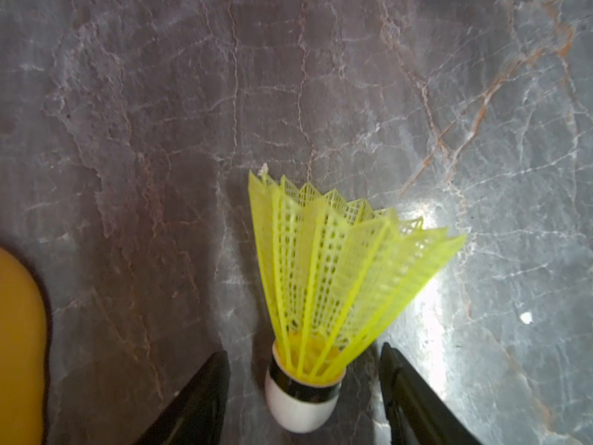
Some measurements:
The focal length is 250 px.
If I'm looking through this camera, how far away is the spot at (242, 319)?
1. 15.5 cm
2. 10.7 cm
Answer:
2. 10.7 cm
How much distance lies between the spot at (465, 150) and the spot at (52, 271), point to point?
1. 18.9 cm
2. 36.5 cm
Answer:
1. 18.9 cm
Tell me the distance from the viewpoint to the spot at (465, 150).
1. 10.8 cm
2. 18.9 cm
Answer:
1. 10.8 cm
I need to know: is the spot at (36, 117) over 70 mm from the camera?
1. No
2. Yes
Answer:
2. Yes
